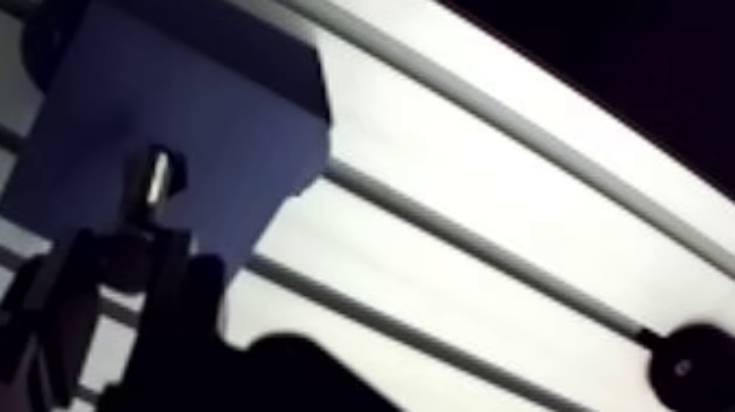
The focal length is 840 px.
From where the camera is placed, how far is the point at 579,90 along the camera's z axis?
31.3 centimetres

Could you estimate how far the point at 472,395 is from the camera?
37.5 centimetres

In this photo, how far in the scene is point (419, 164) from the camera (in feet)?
1.046

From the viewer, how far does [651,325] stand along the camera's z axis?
1.209 feet

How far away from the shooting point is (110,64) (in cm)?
21.6

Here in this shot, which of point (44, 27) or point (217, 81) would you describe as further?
point (44, 27)

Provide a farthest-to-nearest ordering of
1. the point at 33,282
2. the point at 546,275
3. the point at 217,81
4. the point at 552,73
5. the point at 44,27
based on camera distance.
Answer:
the point at 546,275
the point at 552,73
the point at 44,27
the point at 217,81
the point at 33,282

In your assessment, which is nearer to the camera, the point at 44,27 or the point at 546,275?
the point at 44,27

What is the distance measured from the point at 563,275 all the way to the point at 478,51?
10.8cm

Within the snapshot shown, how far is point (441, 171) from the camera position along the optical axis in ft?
1.054

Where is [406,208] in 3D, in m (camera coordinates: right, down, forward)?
(0.016, 0.001, 0.333)

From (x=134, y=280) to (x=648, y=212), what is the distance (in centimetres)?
24.7

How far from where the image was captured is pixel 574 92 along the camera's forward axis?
1.023 ft

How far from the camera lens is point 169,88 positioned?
0.221m

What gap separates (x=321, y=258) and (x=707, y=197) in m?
0.167

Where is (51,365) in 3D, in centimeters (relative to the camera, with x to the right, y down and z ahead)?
(-5.5, 2.8, 13.8)

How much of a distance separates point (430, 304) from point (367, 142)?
7.8cm

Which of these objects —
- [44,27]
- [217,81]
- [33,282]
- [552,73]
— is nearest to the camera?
[33,282]

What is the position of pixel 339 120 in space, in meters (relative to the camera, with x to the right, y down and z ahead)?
(-0.010, -0.031, 0.306)

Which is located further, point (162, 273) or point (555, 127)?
point (555, 127)

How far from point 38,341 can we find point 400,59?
0.202 m

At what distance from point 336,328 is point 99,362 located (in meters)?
0.104

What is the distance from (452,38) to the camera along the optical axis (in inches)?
11.68
